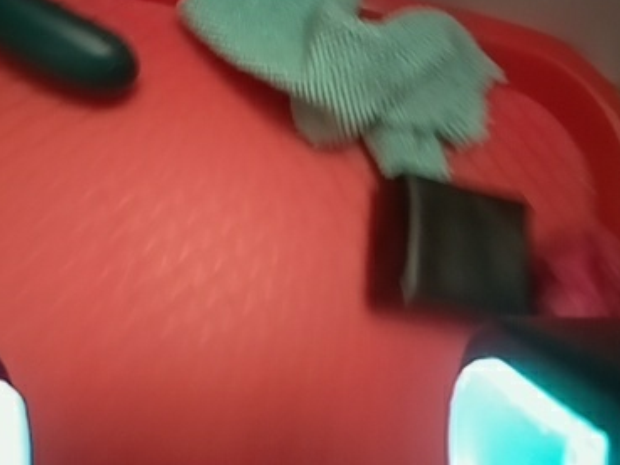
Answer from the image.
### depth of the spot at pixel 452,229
approx. 0.19 m

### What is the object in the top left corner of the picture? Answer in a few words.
A dark green, round-ended cylindrical object

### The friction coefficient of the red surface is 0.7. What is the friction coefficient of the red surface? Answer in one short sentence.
The friction coefficient of the red surface is 0.7.

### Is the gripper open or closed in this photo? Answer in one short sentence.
The gripper is open.

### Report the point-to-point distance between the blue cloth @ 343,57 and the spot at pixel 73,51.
approx. 0.10 m

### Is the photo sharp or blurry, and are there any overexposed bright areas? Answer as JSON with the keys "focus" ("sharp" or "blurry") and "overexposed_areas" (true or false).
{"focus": "blurry", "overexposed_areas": true}

